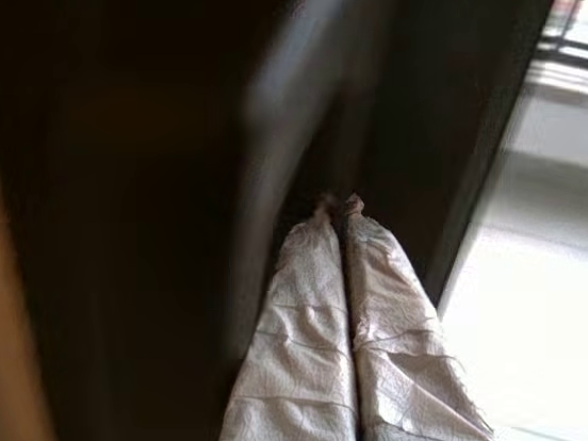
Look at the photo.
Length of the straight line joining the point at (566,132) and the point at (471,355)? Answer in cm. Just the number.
73

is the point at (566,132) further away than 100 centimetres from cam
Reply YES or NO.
YES

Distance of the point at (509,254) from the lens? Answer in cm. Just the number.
168

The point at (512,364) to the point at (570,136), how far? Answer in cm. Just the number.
71

